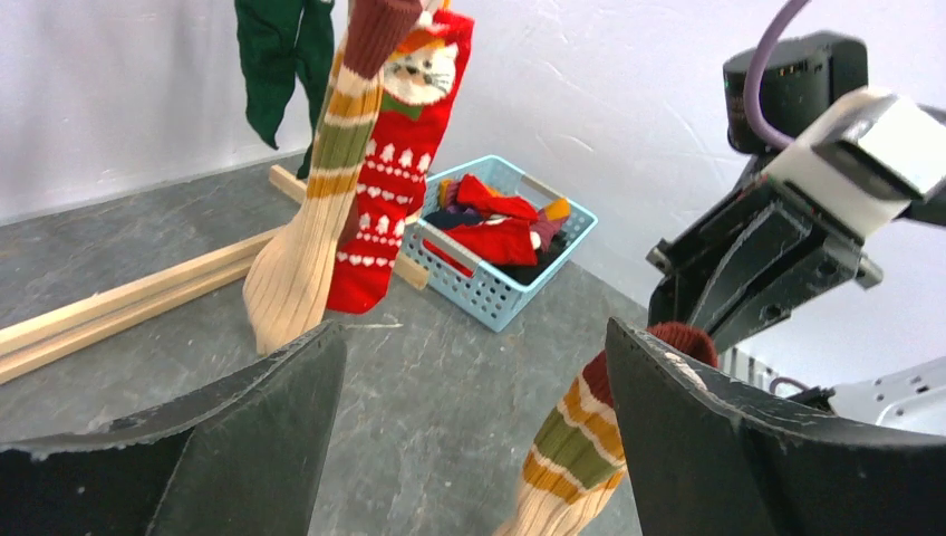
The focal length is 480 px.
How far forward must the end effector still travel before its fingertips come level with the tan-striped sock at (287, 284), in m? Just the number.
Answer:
0.130
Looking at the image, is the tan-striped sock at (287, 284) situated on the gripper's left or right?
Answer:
left
